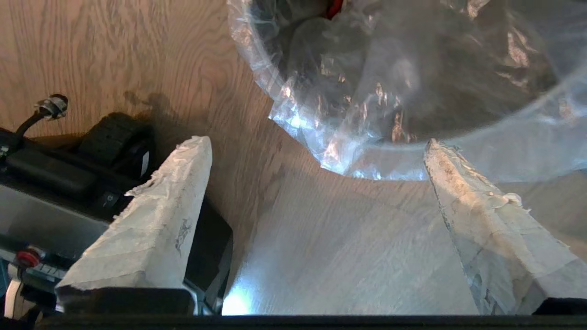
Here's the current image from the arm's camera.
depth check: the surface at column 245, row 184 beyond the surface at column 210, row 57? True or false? true
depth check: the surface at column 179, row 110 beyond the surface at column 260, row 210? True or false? false
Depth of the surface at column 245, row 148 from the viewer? 0.544 m
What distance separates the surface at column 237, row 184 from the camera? 0.585 m
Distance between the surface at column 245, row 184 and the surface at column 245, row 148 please 0.080 m
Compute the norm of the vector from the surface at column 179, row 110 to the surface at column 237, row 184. 0.175 m
